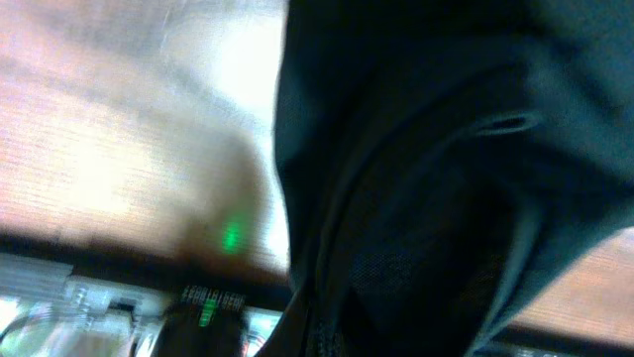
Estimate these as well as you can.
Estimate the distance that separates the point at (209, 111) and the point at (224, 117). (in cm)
0.8 cm.
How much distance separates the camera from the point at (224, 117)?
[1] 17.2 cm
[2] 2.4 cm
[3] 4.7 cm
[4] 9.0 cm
1
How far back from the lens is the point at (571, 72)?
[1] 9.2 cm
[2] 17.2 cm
2
